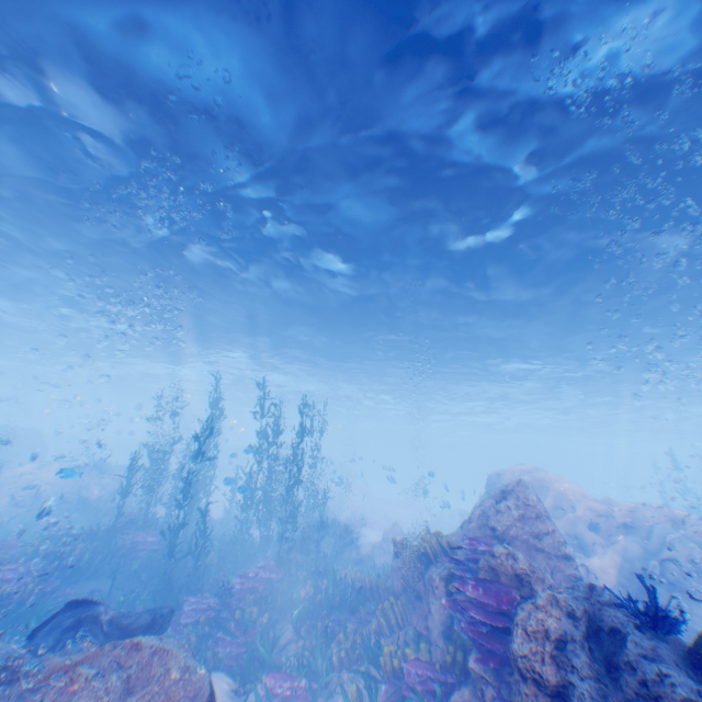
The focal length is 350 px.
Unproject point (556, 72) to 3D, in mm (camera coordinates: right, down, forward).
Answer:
(4250, -5746, 7254)

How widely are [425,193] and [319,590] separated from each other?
12.9 m

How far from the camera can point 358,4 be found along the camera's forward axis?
255 inches

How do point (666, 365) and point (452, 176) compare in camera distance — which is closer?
point (452, 176)

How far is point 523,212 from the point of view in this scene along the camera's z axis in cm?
1105

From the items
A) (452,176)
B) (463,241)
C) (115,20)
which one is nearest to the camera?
(115,20)

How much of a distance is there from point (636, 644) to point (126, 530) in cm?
1589

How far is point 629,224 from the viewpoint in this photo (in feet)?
36.6

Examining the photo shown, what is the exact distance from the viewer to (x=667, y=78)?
718 centimetres

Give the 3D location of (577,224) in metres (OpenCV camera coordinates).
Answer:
(7.33, -4.10, 11.35)

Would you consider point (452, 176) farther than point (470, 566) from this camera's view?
Yes

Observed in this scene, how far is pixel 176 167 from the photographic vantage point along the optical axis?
10.5 metres

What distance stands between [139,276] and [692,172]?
831 inches

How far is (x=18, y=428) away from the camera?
105ft

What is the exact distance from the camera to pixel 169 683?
14.7ft

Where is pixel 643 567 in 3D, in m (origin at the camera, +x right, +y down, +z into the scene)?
(9.51, 7.05, 11.42)

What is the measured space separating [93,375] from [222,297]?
35055 millimetres

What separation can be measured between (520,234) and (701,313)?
36.8 feet

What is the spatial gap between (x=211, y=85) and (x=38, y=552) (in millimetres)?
14778

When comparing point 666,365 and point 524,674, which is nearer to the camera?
point 524,674

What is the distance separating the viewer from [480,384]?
31359mm

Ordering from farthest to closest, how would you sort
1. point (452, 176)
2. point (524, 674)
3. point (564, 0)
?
1. point (452, 176)
2. point (564, 0)
3. point (524, 674)

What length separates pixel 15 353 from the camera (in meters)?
35.5
